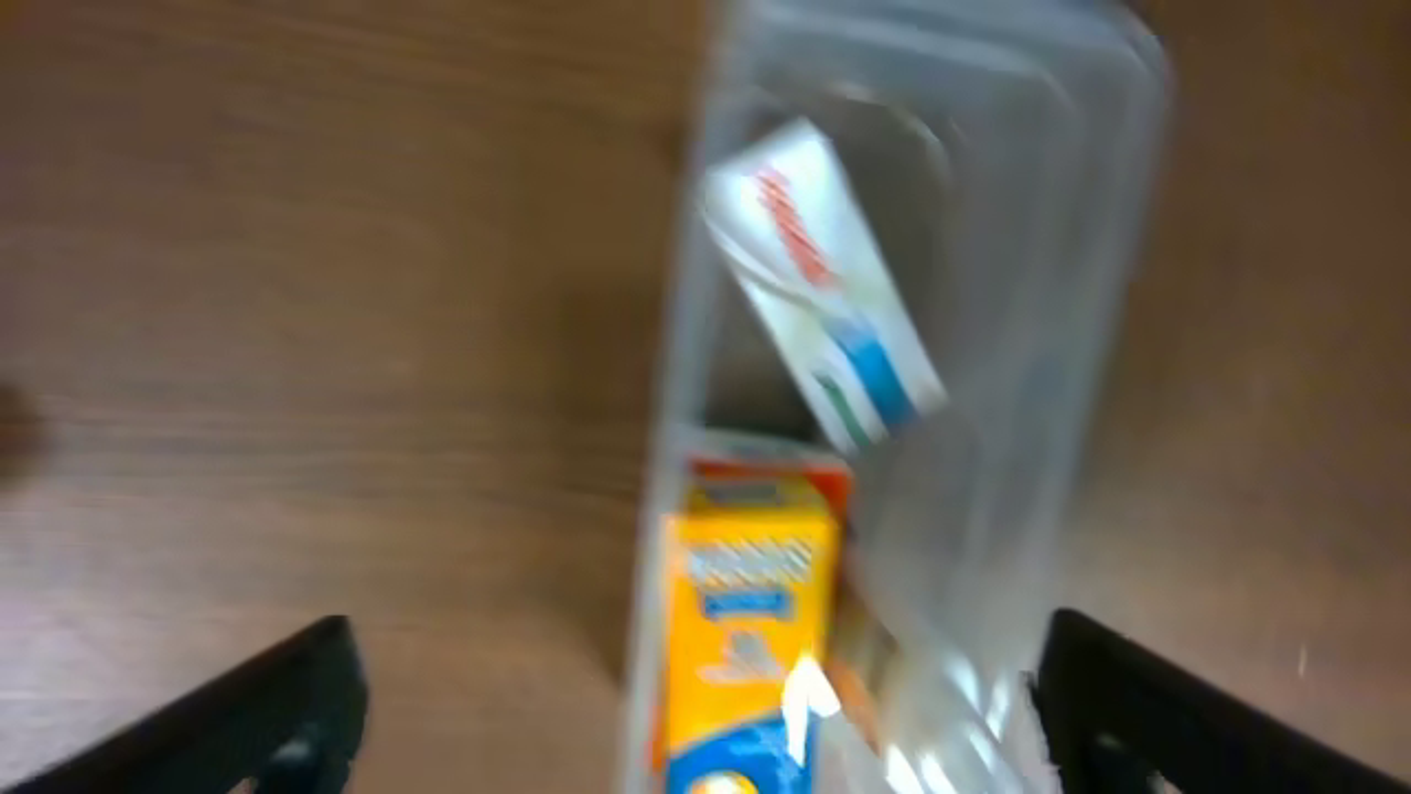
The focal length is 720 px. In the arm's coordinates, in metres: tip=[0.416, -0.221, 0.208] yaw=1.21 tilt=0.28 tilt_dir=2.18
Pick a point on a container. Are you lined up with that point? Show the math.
Container: pixel (1039, 378)
Where the gripper would land: (621, 365)
Error right in the image ≈ 0.194 m
Error up in the image ≈ -0.010 m
Image right, in the arm's axes = (cos(yaw), sin(yaw)) = (cos(1.21), sin(1.21)) = (0.353, 0.936)
Image up, in the arm's axes = (-sin(yaw), cos(yaw)) = (-0.936, 0.353)
Move = error right * image right + error up * image up = 0.194 * (0.353, 0.936) + (-0.010) * (-0.936, 0.353) = (0.078, 0.178) m
Goal = tip + move = (0.416, -0.221) + (0.078, 0.178) = (0.494, -0.043) m
Length of the move = sqrt(0.078^2 + 0.178^2) = 0.194 m
Lined up (within 0.02 m)? 0.194 >= 0.02, so no
